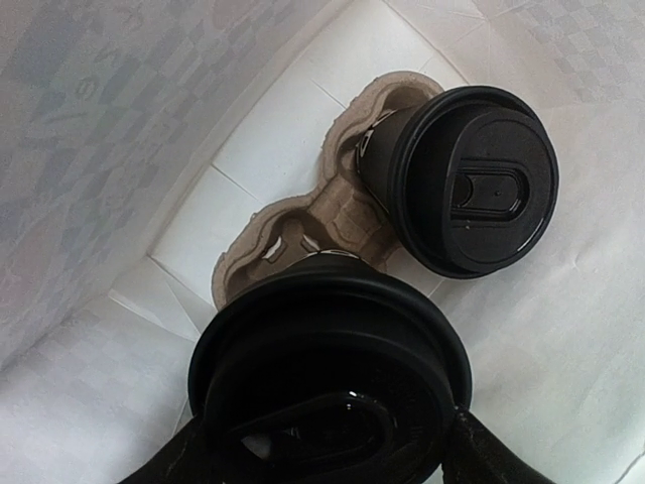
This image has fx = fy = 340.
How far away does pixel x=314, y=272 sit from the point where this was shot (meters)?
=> Looks like 0.09 meters.
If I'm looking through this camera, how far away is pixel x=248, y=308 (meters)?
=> The camera is 0.09 meters from pixel x=248, y=308.
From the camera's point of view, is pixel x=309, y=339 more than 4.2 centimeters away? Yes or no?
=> yes
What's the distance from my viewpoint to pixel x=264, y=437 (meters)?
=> Pixel x=264, y=437 sits about 0.08 meters away.
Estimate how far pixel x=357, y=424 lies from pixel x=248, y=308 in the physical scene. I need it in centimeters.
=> My estimate is 4 centimeters.
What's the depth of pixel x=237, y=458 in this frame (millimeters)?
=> 77 millimeters.
